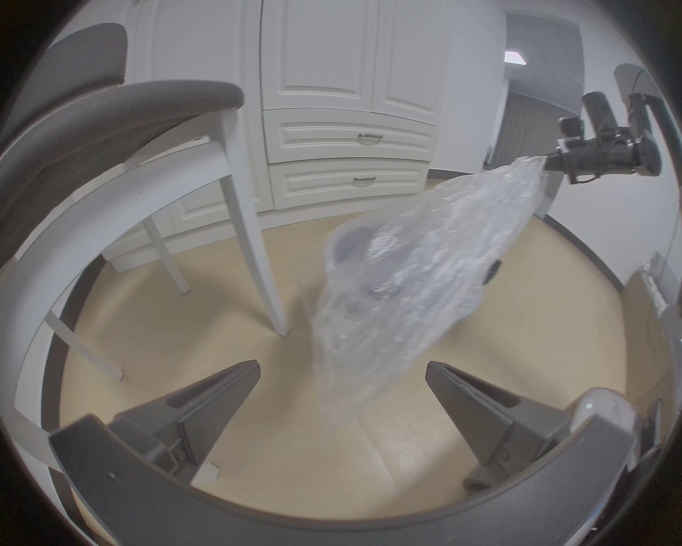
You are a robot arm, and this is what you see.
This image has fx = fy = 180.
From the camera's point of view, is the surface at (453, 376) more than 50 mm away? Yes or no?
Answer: Yes.
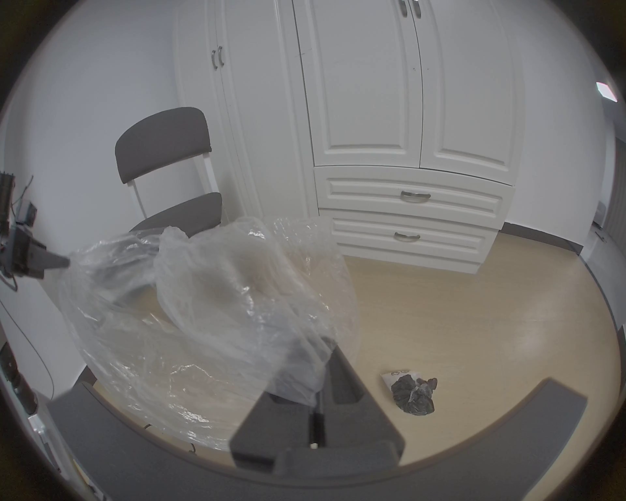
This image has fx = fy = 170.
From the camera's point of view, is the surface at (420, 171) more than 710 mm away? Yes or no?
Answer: No.
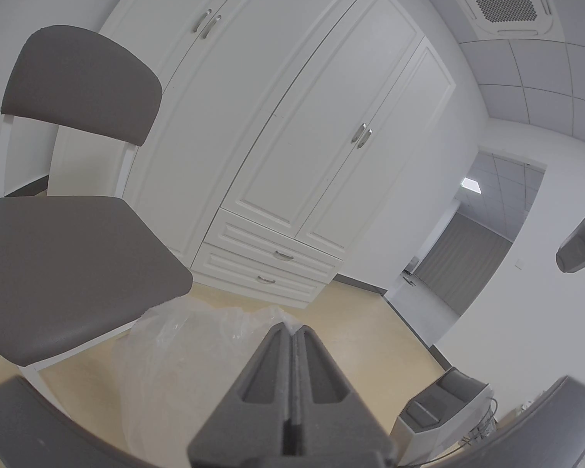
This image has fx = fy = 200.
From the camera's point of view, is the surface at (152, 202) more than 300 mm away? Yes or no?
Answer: Yes.
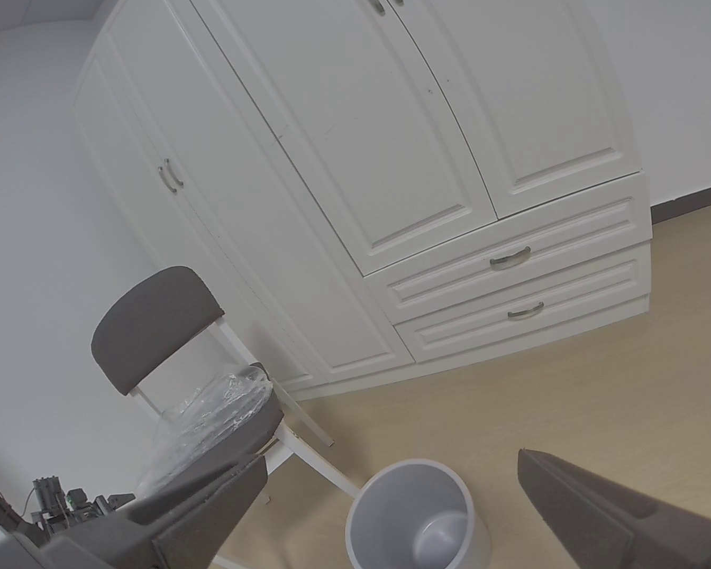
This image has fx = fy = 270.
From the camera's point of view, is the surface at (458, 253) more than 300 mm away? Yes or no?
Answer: Yes.
